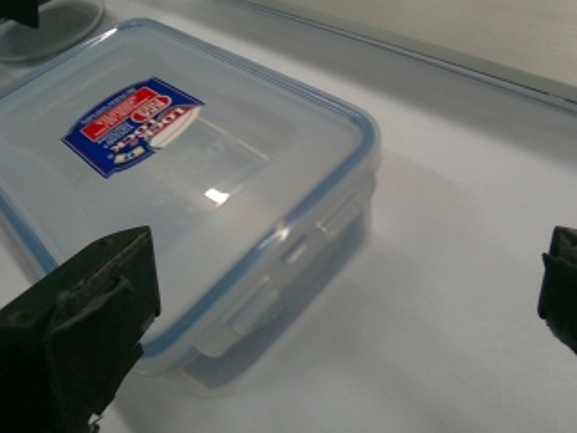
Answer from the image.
Query: Is the separation between the spot at 460,242 and the camera under 90 millimetres?
Result: no
Query: Distance of the spot at 361,377 from the lens?
Result: Roughly 161 millimetres.
Query: How far away does the spot at 574,64 sit from the point where this was shot?
Result: Maybe 222 millimetres.
Query: Checking: how far is the spot at 116,401 from my camera right now?
Result: It's 175 millimetres away.
Query: How far away from the viewer does the spot at 430,186 sit?
Result: Roughly 210 millimetres from the viewpoint.
Query: Distance from camera to the spot at 466,282: does it exceed 400 millimetres?
Result: no
